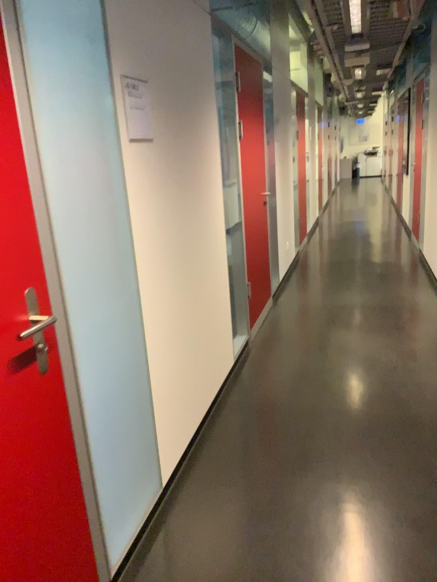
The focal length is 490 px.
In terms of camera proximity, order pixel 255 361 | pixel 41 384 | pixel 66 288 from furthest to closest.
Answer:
pixel 255 361, pixel 66 288, pixel 41 384

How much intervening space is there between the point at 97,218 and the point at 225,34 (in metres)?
2.19

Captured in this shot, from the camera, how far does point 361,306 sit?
172 inches

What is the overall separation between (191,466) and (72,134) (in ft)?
5.24

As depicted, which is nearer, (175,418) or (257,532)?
(257,532)

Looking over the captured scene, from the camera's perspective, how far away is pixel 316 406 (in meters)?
2.73

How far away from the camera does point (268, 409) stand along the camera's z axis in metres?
2.75

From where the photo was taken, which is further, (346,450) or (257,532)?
(346,450)

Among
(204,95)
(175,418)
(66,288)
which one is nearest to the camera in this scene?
(66,288)

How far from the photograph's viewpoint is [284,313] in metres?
4.36

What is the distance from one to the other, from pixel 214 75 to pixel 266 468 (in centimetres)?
228

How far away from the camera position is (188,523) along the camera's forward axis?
1.95 metres

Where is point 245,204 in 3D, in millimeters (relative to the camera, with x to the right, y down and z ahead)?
(219, -620, 3775)

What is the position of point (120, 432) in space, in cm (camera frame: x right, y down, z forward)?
(-34, 52, 171)

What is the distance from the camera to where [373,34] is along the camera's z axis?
4266 mm

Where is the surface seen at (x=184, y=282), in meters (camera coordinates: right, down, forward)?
(-0.16, -0.01, 2.32)

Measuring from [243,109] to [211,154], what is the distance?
46.0 inches

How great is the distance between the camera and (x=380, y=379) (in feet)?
9.80

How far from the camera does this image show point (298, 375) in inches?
124

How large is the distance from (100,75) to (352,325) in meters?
2.97

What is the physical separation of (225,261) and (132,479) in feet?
5.39

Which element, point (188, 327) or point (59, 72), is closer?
point (59, 72)

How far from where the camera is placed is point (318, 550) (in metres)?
1.77
